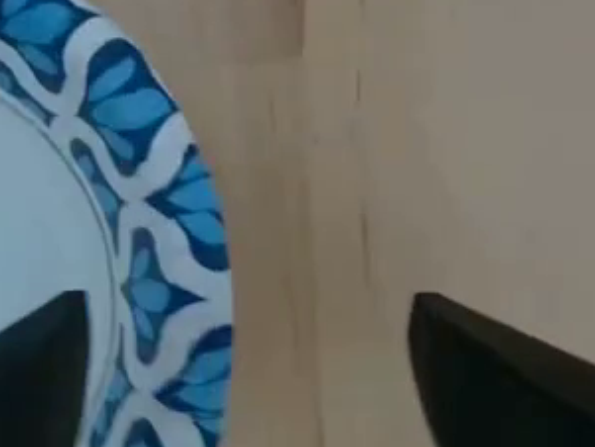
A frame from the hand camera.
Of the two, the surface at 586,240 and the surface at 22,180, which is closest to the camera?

The surface at 22,180

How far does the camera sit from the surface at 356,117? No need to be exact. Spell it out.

Seven inches

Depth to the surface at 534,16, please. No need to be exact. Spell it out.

Seven inches

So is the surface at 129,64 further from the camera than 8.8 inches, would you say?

Nope

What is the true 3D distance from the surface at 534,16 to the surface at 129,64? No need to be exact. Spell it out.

Four inches

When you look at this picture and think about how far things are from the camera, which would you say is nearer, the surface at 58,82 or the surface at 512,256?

The surface at 58,82

